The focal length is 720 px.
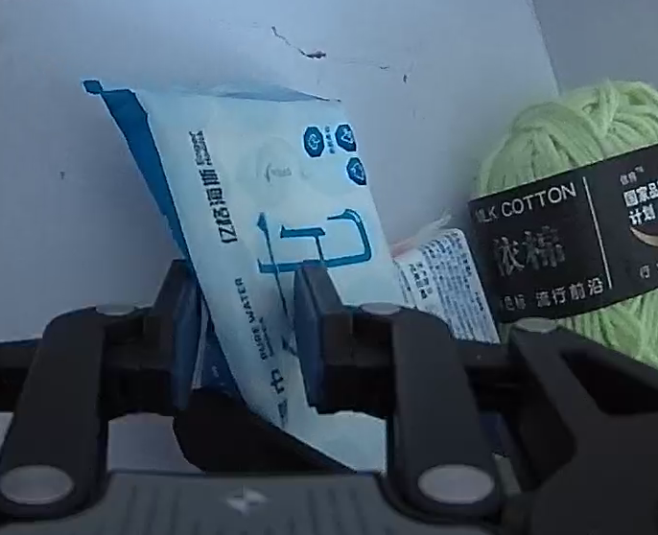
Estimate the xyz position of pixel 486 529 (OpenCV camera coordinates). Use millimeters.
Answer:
(15, 25, 63)

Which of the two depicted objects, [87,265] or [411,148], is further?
[411,148]

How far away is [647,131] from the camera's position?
0.21 meters

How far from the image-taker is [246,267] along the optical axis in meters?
0.15

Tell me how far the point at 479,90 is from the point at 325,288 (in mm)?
157

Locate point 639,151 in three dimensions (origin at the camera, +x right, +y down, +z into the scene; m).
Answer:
(0.096, -0.032, 0.205)

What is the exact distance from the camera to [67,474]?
6.7cm

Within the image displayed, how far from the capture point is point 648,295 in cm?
20.4

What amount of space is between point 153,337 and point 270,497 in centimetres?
4.6

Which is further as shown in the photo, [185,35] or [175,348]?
[185,35]

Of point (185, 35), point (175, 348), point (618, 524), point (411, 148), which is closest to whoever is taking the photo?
point (618, 524)

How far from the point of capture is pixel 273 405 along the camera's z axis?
5.82 inches

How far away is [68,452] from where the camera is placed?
0.228 ft

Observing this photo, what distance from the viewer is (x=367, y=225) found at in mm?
173

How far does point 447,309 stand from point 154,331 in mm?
128

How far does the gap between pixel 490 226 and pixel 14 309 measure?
0.471 feet

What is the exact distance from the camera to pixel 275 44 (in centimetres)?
22.3

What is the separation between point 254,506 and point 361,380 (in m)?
0.05

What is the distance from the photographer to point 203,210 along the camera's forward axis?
14.0 cm

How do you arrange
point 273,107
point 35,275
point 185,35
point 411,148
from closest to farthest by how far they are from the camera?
point 273,107, point 35,275, point 185,35, point 411,148

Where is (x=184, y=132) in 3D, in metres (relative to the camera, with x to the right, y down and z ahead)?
(-0.029, -0.027, 0.139)

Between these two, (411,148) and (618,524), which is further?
(411,148)
